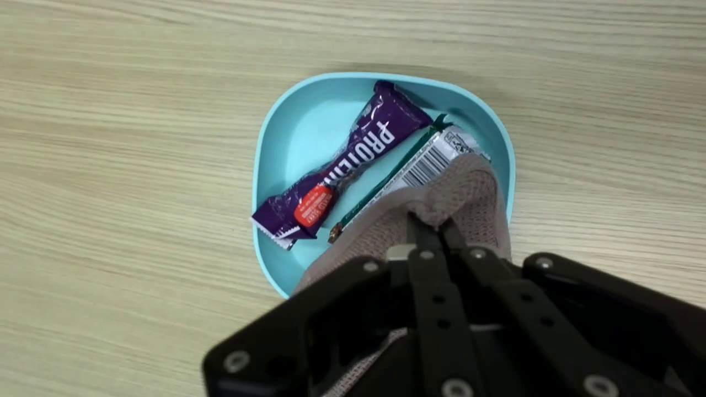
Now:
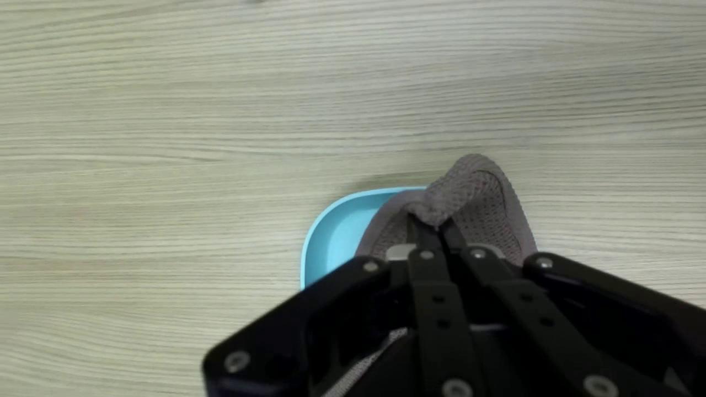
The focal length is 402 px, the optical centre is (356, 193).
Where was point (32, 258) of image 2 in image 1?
out of view
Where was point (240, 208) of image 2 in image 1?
[201, 82]
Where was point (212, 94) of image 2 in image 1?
out of view
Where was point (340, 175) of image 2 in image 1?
[315, 57]
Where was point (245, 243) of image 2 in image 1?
[203, 124]
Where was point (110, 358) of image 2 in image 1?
[54, 228]
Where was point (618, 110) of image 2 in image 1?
[644, 18]
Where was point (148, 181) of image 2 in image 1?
[104, 38]
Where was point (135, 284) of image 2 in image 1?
[85, 154]
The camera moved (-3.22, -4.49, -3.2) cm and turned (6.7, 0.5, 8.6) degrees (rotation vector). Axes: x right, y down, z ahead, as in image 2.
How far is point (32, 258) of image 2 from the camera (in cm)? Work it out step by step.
In image 1: out of view, so can't triangulate
Depth by eye ~ 41.2 cm
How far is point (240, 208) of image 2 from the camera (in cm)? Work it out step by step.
In image 1: (201, 82)
Lens distortion: small
Without the rotation = (201, 82) rotated by (-6.7, -0.5, -8.6) degrees = (189, 155)
Parallax in y = 155 - 208 = -53 px
Pixels from centre = 155 - 193 = -38 px
Depth = (focal length * move down - pixels from centre * move ahead) / parallax = (402 * (-4.49) - (-38) * (-3.2)) / (-53) = (-1804.98 - 121.6) / (-53) = -1926.58 / (-53) = 36.4 cm
